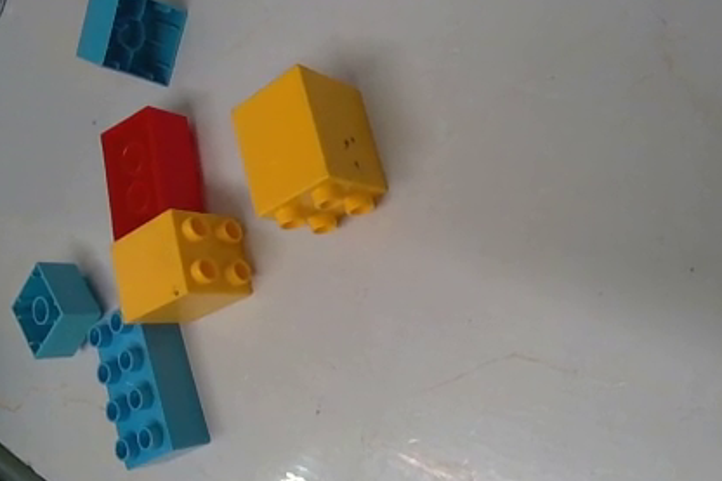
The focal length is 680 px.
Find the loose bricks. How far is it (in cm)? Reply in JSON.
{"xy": [184, 263], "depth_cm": 23.8}
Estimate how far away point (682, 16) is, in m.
0.175
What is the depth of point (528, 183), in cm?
19.9
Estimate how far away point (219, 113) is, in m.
0.271
